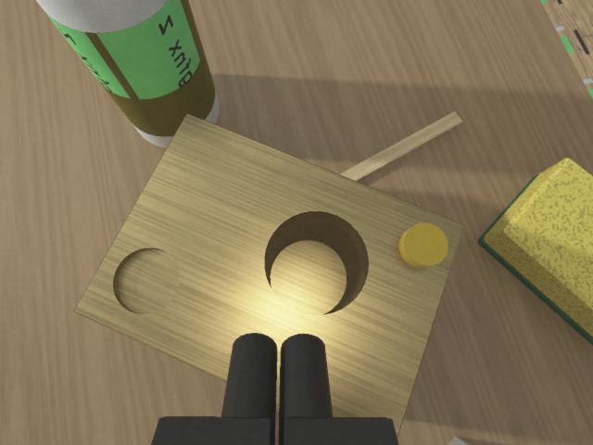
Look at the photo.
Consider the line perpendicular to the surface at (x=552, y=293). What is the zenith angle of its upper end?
89 deg

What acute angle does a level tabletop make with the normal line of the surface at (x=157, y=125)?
0 deg

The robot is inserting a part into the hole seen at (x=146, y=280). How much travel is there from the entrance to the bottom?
0.4 cm

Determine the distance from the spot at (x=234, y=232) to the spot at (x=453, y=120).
16.7 cm

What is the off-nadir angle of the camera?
15 deg

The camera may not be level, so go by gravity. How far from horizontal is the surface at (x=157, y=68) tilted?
90 deg

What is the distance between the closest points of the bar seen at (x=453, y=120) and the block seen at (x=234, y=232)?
0.4 cm

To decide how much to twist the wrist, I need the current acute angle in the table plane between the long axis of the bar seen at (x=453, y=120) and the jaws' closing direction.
31 deg

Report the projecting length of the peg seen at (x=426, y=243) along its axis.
0.7 cm

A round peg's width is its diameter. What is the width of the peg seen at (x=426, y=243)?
1.7 cm

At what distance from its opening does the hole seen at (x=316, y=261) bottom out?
5.5 cm

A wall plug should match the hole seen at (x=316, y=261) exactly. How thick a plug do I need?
4.1 cm

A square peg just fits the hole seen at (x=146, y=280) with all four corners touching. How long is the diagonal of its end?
2.5 cm

